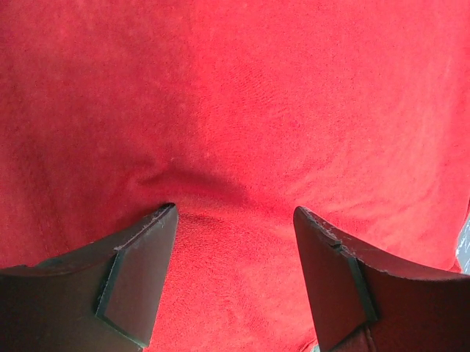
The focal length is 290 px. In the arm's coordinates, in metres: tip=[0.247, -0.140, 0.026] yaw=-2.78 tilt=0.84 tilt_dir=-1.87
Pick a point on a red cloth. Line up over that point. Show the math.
Red cloth: at (239, 111)
Spot straight below the gripper: (214, 205)
Offset right in the image ~ 0.016 m
Offset up in the image ~ 0.053 m
Image right, in the arm's axes = (cos(yaw), sin(yaw)) = (cos(-2.78), sin(-2.78)) = (-0.935, -0.354)
Image up, in the arm's axes = (-sin(yaw), cos(yaw)) = (0.354, -0.935)
Move = offset right * image right + offset up * image up = 0.016 * (-0.935, -0.354) + 0.053 * (0.354, -0.935) = (0.004, -0.055) m
Goal = tip + move = (0.247, -0.140) + (0.004, -0.055) = (0.251, -0.195) m
Length of the move = sqrt(0.004**2 + (-0.055)**2) = 0.055 m
Lined up before moving (within 0.02 m)? 0.055 >= 0.02, so no
